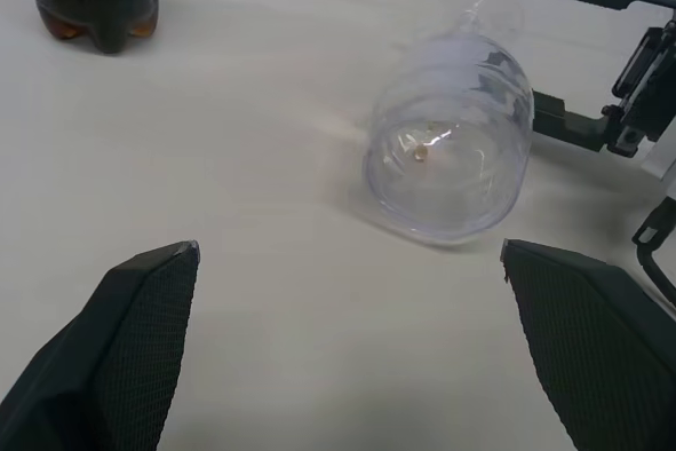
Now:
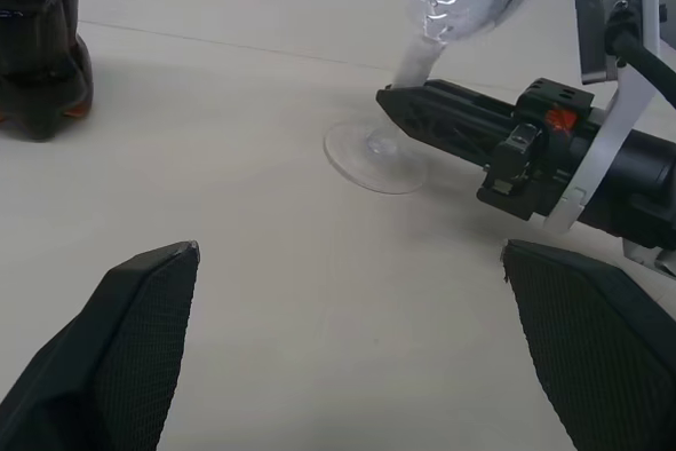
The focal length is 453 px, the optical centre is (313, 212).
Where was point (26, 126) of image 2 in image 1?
[99, 38]
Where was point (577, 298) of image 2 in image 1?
on the gripper
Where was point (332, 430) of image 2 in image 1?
[397, 314]
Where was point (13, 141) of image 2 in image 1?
[85, 53]
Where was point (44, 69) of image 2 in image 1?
out of view
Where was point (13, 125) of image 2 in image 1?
[84, 40]
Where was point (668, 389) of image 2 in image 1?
on the gripper
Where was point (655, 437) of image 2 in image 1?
on the gripper
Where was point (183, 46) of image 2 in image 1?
out of view
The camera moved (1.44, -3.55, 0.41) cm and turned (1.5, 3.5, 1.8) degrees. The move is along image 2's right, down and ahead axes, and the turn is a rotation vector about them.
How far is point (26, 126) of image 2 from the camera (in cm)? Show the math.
In image 1: (99, 38)
Lens distortion: small
Corrected for the turn = (99, 38) rotated by (-1.5, -3.5, -1.8) degrees = (61, 54)
Disparity in y = 54 − 126 = -72 px
Pixels from centre = 54 − 212 = -158 px
Depth = (focal length × move down − pixels from centre × move ahead) ÷ disparity = (453 × (-3.55) − (-158) × 0.41) ÷ (-72) = (-1608.15 − (-64.78)) ÷ (-72) = -1543.37 ÷ (-72) = 21.4 cm
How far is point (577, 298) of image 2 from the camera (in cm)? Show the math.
In image 1: it moves with the camera, so can't triangulate
Estimated depth ≈ 7.5 cm
